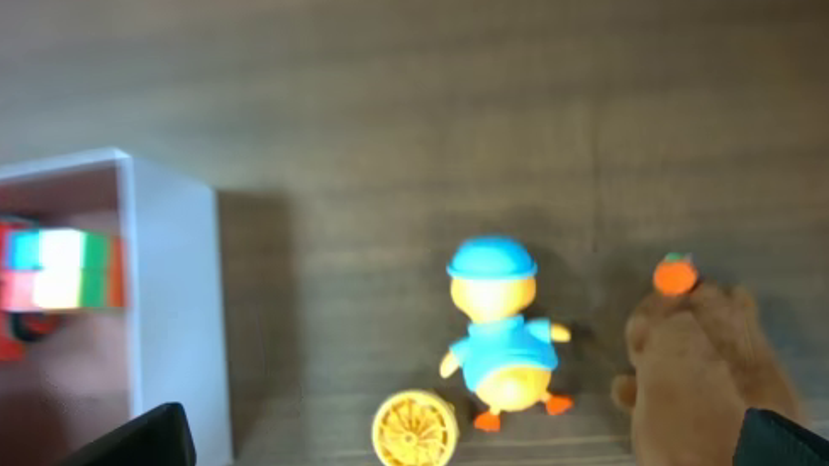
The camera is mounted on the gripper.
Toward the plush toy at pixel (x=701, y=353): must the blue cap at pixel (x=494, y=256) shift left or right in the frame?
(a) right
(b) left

a

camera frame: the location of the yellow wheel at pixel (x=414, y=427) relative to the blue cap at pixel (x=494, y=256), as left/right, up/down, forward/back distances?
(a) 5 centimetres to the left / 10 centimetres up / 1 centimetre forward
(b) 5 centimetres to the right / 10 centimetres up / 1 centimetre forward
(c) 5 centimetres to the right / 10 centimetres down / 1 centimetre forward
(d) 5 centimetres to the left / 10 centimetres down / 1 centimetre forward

d

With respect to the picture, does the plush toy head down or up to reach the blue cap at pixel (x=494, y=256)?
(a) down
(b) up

b

